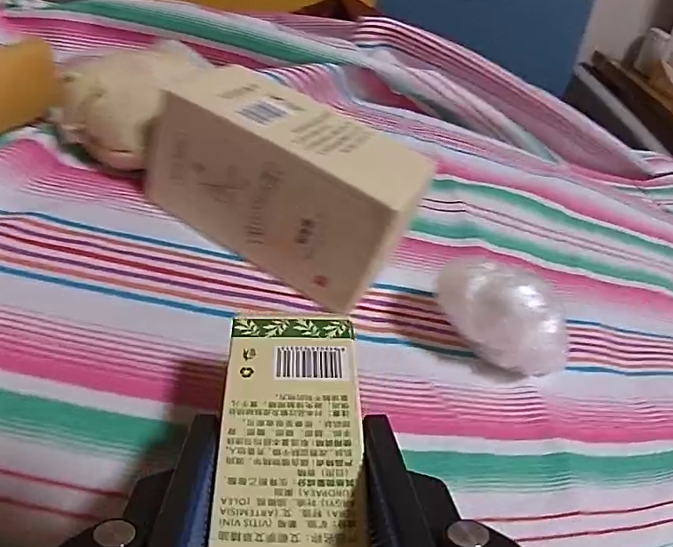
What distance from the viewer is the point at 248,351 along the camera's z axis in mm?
126

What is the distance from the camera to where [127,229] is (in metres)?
0.195

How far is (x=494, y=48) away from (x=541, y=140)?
1.483ft

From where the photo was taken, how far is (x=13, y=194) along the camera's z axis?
185mm

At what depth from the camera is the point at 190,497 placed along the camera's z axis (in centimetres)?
8.6

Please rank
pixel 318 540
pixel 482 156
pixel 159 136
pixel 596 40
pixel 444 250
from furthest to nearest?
pixel 596 40
pixel 482 156
pixel 444 250
pixel 159 136
pixel 318 540

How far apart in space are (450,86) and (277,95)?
0.700 ft

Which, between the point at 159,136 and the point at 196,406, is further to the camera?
the point at 159,136

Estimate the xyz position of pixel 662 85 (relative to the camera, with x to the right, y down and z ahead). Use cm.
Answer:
(70.8, -40.0, 96.9)

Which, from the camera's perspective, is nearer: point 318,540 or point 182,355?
point 318,540

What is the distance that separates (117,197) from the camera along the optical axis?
0.208 m

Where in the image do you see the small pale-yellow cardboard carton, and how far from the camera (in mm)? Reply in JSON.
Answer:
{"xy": [288, 463], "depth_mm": 103}

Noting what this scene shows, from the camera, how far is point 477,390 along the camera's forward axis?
0.195 metres

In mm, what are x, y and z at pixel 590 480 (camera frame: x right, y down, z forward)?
(96, 76, 177)

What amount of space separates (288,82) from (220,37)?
0.064 meters

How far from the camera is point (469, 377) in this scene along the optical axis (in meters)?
0.198

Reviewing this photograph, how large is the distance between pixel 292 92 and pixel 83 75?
0.087 meters

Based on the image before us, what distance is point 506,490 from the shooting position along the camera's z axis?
0.163 m
